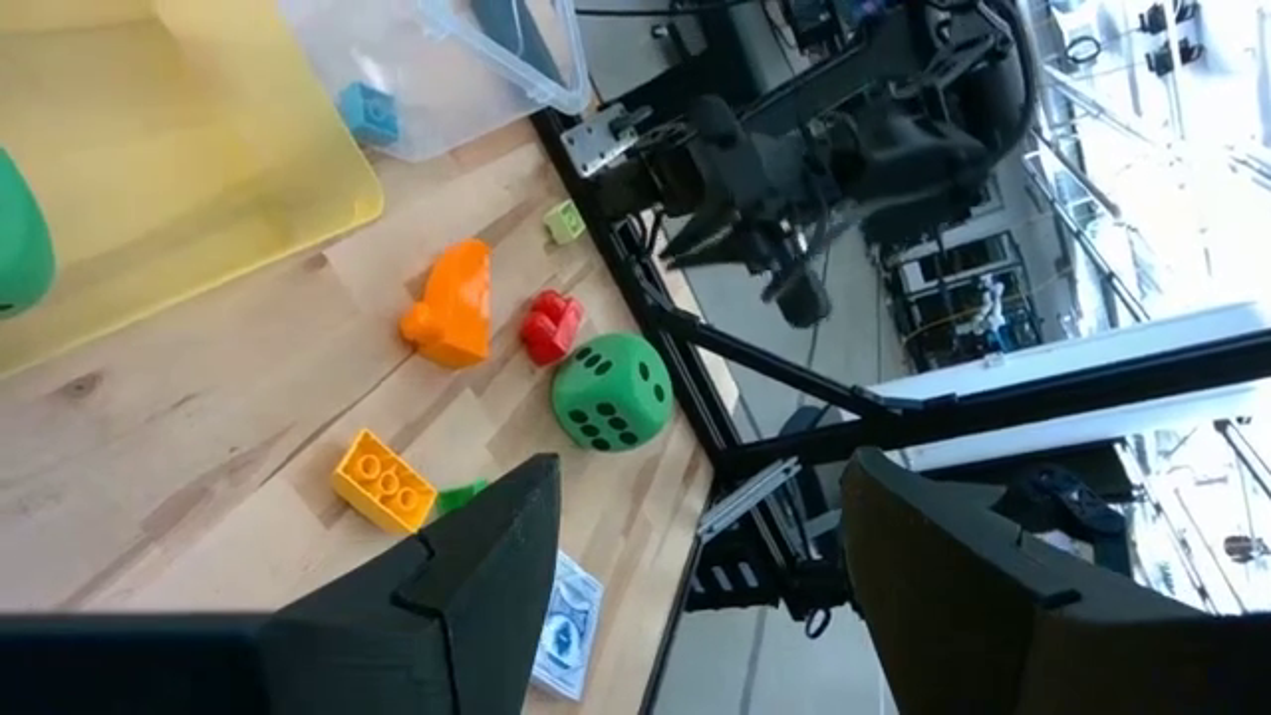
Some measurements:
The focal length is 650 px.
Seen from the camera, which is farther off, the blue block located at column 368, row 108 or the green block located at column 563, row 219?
The green block
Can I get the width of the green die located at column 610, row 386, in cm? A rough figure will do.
Approx. 10 cm
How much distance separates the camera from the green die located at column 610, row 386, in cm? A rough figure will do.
Approx. 52 cm
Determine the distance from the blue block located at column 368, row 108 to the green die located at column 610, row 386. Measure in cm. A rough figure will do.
Approx. 26 cm
